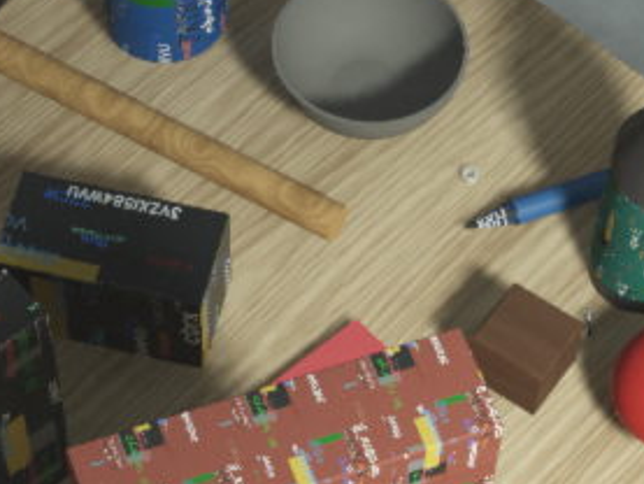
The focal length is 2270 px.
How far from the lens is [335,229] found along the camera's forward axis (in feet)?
4.661

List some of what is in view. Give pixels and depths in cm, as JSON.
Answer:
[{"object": "marker", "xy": [545, 201], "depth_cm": 142.8}, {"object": "bowl", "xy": [370, 52], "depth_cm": 150.3}]

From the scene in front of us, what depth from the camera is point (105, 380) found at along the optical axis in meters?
1.372

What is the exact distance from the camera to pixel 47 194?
1353 millimetres

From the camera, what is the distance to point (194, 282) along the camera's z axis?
1322mm

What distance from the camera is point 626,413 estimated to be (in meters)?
1.320

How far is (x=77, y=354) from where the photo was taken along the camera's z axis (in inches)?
54.38

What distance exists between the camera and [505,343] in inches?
52.70

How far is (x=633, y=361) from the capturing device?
131.7 cm
